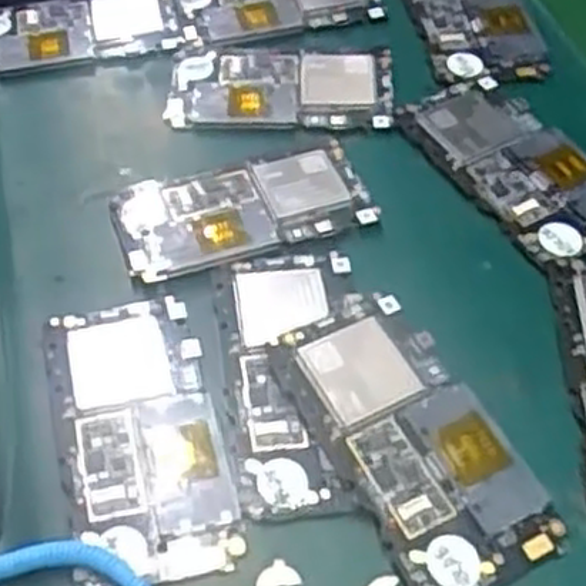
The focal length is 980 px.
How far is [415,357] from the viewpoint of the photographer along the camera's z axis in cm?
44.6

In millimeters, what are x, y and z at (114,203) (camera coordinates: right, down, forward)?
(-91, -46, 496)

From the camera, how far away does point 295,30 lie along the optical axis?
0.589 m

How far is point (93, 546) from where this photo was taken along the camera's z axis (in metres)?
0.391

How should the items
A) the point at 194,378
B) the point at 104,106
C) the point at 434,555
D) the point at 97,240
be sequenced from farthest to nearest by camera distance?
the point at 104,106 > the point at 97,240 > the point at 194,378 > the point at 434,555

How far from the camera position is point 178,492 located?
0.409m

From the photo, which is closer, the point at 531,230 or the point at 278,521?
the point at 278,521

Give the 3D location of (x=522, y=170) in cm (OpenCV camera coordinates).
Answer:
(11.8, -6.5, 52.3)

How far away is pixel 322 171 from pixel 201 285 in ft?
0.315

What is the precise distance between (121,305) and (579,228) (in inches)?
8.85

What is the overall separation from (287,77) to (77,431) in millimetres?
247

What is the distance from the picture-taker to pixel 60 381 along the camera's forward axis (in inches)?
17.20

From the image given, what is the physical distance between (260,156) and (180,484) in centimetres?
19.1

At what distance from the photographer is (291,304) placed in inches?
18.01

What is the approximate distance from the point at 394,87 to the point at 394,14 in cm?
7.5

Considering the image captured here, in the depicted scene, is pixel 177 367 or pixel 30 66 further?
pixel 30 66

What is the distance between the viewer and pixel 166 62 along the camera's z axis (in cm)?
56.8

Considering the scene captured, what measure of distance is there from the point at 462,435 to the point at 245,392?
90mm

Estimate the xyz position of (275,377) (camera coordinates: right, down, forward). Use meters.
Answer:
(-0.008, 0.035, 0.437)

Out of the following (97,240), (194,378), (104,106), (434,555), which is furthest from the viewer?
(104,106)

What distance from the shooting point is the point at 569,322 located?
0.465m

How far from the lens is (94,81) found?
0.566m

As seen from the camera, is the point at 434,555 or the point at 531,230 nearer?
the point at 434,555
